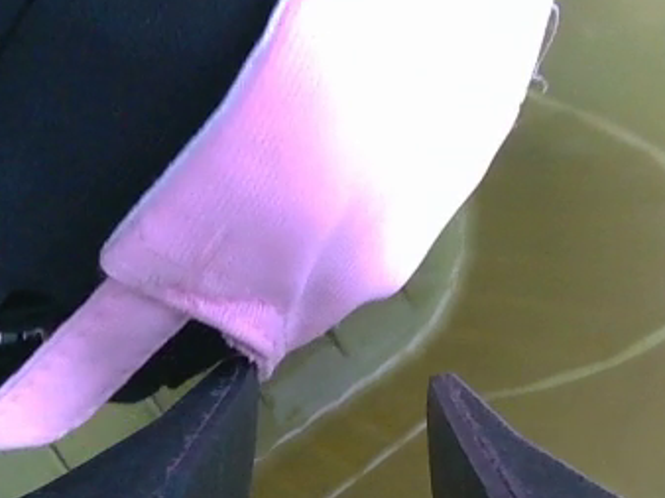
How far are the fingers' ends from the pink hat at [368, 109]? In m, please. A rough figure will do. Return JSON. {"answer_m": 0.06}
